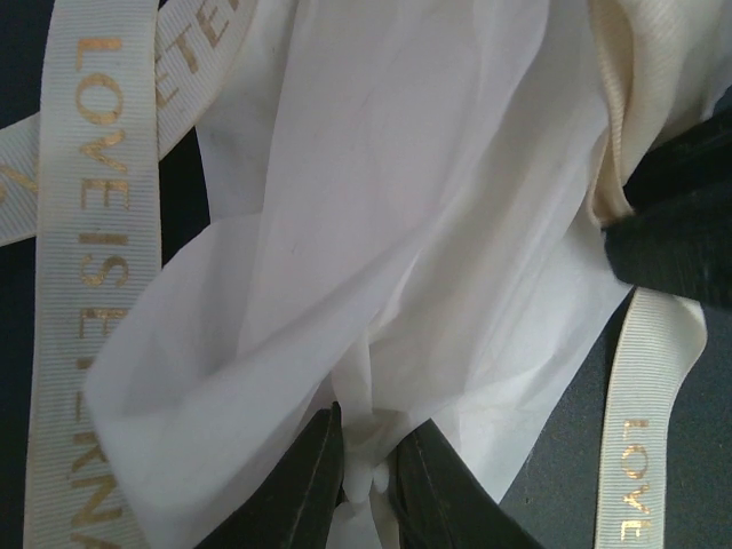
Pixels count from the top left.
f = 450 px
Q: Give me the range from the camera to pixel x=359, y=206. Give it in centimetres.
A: 9.4cm
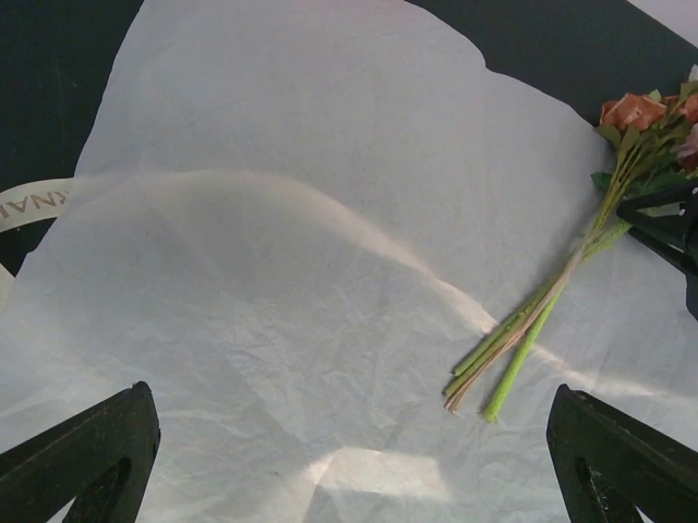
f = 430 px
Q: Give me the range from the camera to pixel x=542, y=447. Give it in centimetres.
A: 31.8cm
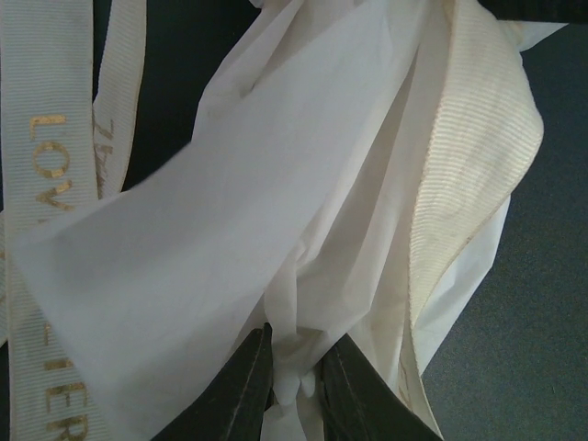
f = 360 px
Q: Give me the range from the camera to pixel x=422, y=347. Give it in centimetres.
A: 11.2cm
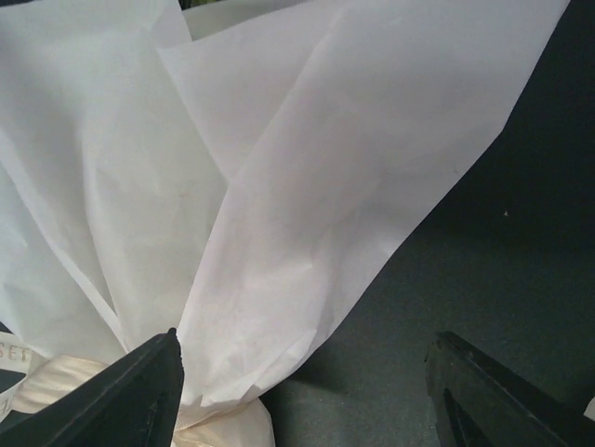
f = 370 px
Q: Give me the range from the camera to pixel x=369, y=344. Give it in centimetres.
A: 17.4cm
